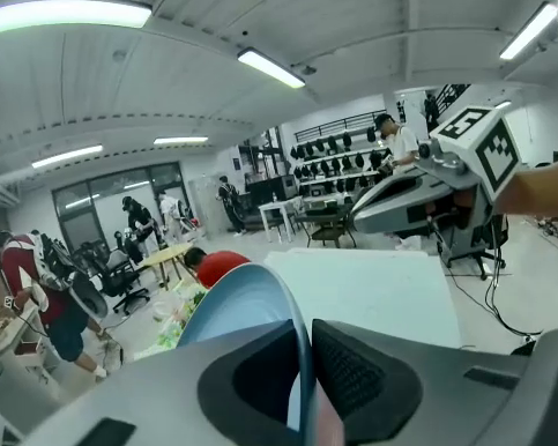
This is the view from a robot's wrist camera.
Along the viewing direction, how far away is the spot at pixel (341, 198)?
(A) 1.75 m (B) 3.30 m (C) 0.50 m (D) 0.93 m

B

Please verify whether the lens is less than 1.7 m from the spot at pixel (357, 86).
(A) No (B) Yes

A

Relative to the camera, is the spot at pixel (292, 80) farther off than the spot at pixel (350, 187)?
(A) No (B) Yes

A

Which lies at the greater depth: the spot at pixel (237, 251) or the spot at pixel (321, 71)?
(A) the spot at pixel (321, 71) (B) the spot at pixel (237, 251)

B

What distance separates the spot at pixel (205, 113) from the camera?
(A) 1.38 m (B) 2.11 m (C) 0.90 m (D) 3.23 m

D

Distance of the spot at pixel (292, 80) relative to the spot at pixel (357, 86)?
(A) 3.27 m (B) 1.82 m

B

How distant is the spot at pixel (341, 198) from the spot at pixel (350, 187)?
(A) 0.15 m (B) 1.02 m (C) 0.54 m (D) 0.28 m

D

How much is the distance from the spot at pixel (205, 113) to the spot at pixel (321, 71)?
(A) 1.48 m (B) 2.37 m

B

